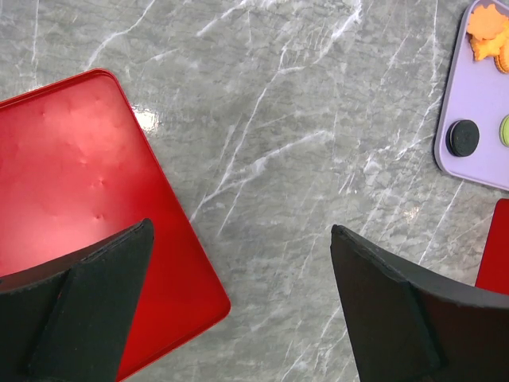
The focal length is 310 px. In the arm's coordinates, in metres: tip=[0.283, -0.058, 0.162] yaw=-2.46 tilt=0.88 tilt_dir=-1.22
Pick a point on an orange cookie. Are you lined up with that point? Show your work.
Orange cookie: pixel (487, 21)
Where the gripper would land if lowered straight down: (189, 202)
Offset right in the picture: about 0.348 m
Offset up in the picture: about 0.211 m
Picture right, in the arm's axes = (cos(yaw), sin(yaw)) = (cos(-2.46), sin(-2.46)) = (-0.777, -0.630)
Picture up, in the arm's axes = (-sin(yaw), cos(yaw)) = (0.630, -0.777)
Move = offset right * picture right + offset up * picture up = 0.348 * (-0.777, -0.630) + 0.211 * (0.630, -0.777) = (-0.137, -0.383) m
Goal = tip + move = (0.283, -0.058) + (-0.137, -0.383) = (0.146, -0.441) m
Distance to move = sqrt((-0.137)^2 + (-0.383)^2) = 0.407 m
Lined up (within 0.02 m)? 0.407 >= 0.02, so no
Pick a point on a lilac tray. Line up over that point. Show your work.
Lilac tray: pixel (475, 97)
Where the gripper would land if lowered straight down: (189, 202)
Offset right in the picture: about 0.366 m
Offset up in the picture: about 0.129 m
Picture right, in the arm's axes = (cos(yaw), sin(yaw)) = (cos(-2.46), sin(-2.46)) = (-0.777, -0.630)
Picture up, in the arm's axes = (-sin(yaw), cos(yaw)) = (0.630, -0.777)
Move = offset right * picture right + offset up * picture up = 0.366 * (-0.777, -0.630) + 0.129 * (0.630, -0.777) = (-0.203, -0.331) m
Goal = tip + move = (0.283, -0.058) + (-0.203, -0.331) = (0.080, -0.389) m
Distance to move = sqrt((-0.203)^2 + (-0.331)^2) = 0.388 m
Already lined up (within 0.02 m)? 0.388 >= 0.02, so no
